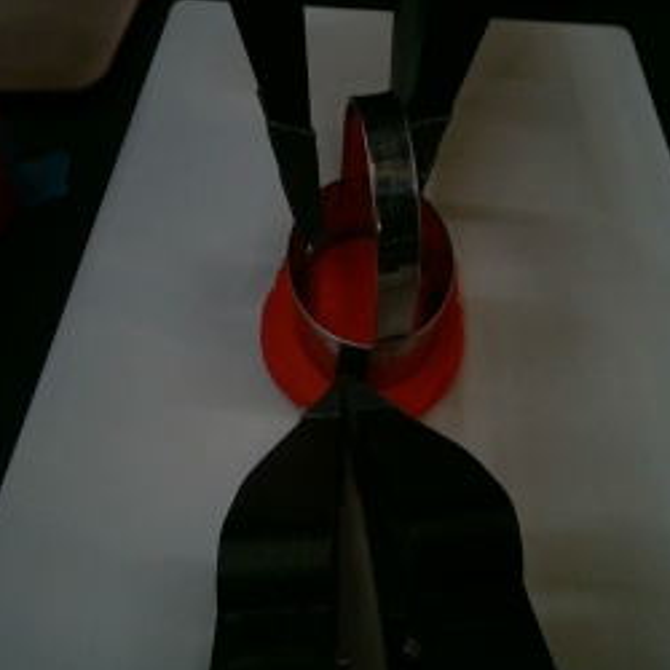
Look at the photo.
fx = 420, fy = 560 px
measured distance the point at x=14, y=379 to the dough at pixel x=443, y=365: 152mm
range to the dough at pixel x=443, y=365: 134mm
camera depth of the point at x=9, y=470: 138mm
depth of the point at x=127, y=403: 147mm
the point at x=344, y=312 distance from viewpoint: 128mm
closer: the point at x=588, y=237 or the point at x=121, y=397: the point at x=121, y=397
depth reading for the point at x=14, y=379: 151mm
